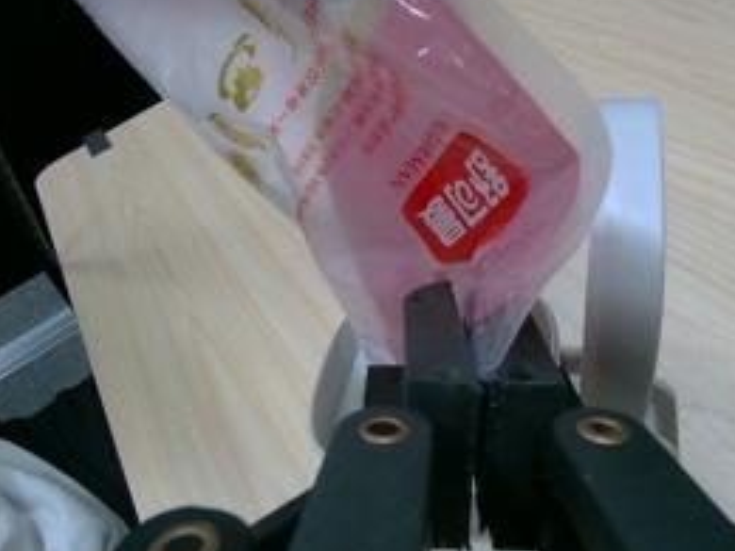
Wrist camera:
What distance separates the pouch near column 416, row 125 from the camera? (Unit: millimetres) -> about 111 millimetres
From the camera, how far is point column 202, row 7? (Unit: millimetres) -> about 122 millimetres
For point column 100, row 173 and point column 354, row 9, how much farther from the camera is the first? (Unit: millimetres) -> about 455 millimetres
